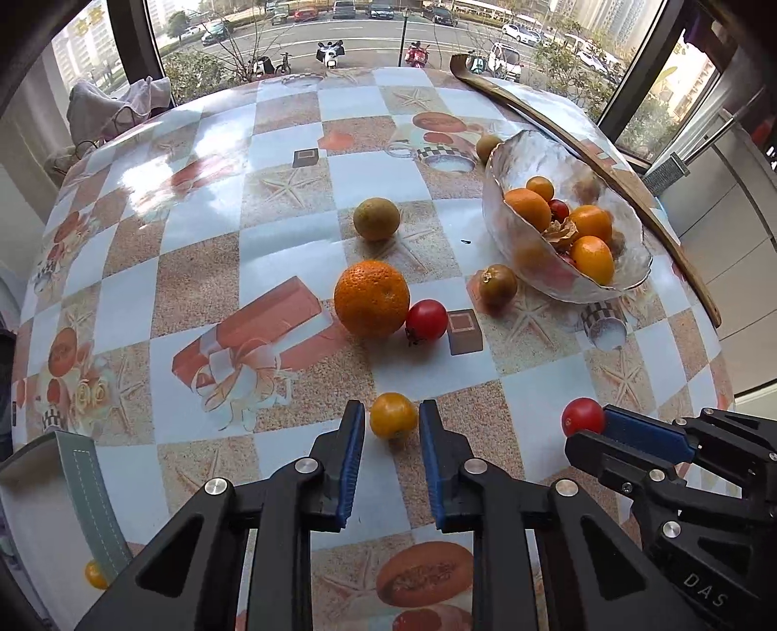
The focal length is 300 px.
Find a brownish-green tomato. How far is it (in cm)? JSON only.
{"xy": [498, 284], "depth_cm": 15.6}
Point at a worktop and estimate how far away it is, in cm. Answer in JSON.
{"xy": [204, 253], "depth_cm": 16.5}
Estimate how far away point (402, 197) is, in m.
0.193
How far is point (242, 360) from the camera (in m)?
0.145
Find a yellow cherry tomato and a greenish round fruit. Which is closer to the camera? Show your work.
Yellow cherry tomato: pixel (394, 415), depth: about 12.6 cm
Greenish round fruit: pixel (377, 219), depth: about 16.1 cm
Comparison: 12.6 < 16.1
Closer to the camera: yellow cherry tomato
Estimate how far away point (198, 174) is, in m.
0.191
